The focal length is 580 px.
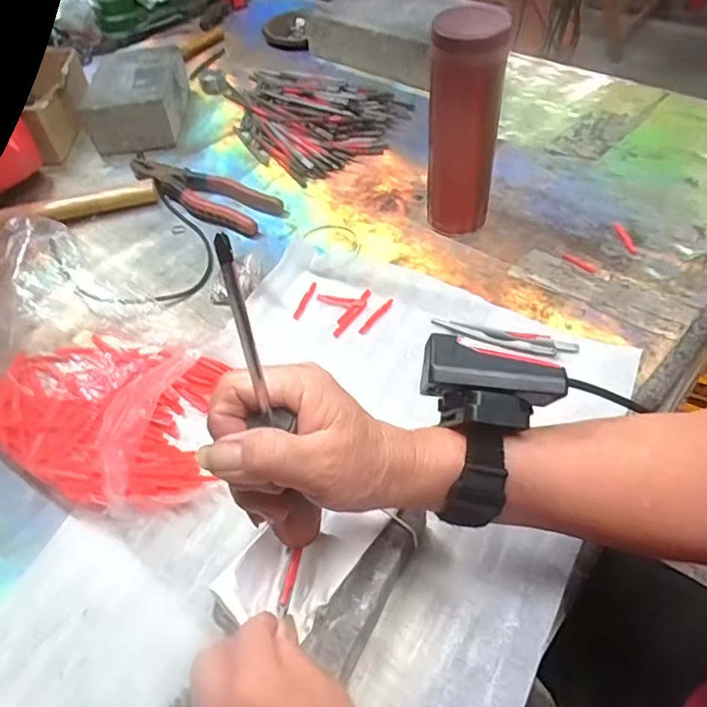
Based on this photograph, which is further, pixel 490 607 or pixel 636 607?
pixel 636 607

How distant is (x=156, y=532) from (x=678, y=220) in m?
0.53

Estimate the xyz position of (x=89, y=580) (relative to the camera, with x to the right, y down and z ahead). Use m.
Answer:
(-0.170, 0.146, 0.375)

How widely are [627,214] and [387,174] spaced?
0.25 meters

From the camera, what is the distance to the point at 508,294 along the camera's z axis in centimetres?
51.2

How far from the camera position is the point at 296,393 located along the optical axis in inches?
10.23

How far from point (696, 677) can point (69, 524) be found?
1.466ft

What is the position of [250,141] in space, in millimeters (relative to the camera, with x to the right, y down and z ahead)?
(-124, -256, 704)

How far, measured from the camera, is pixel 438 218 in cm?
56.7

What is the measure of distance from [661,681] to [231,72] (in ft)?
2.89

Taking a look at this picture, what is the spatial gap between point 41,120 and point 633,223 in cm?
65.4

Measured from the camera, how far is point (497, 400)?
0.28 m

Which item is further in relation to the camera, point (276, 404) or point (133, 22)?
point (133, 22)

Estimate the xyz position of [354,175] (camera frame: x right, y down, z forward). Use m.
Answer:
(0.001, -0.198, 0.649)

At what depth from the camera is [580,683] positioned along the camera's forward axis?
1.363 feet

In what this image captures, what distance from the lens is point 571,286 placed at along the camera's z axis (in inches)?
20.29

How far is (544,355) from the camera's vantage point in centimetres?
46.7

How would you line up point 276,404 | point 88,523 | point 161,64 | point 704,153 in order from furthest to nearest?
1. point 161,64
2. point 704,153
3. point 88,523
4. point 276,404

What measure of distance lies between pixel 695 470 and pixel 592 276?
11.07 inches

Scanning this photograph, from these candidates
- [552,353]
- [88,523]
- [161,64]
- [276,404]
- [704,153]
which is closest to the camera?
[276,404]

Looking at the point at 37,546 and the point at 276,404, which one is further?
the point at 37,546

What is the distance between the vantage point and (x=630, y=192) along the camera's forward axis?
1.928ft

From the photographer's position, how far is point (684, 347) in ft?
1.46
